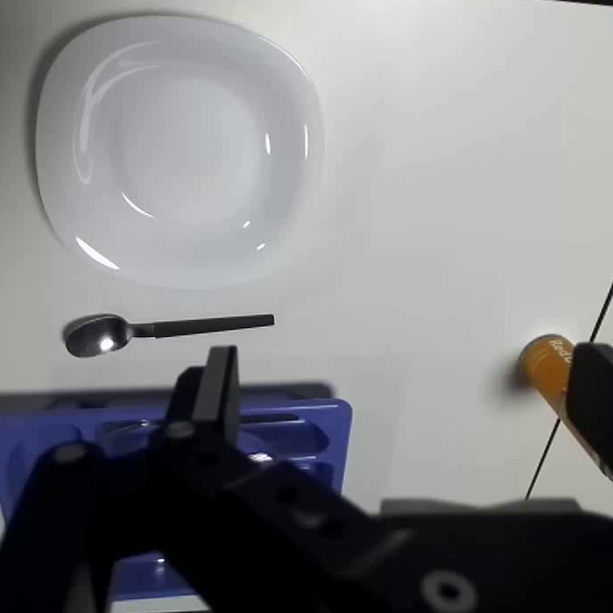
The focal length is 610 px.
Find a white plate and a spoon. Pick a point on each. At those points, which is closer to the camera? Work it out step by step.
White plate: pixel (187, 146), depth ≈ 49.1 cm
Spoon: pixel (204, 325), depth ≈ 57.0 cm
Depths: 49.1 < 57.0
Closer: white plate
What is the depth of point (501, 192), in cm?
54.6
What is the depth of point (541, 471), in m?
0.739
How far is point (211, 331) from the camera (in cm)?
57.3
